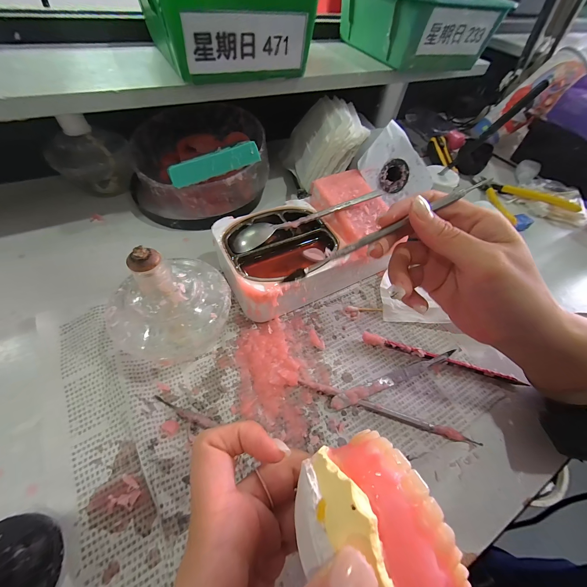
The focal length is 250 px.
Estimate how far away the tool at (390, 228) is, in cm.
18.5
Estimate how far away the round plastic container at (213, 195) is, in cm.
35.4
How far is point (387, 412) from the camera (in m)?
0.21
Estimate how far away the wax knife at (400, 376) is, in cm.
22.7
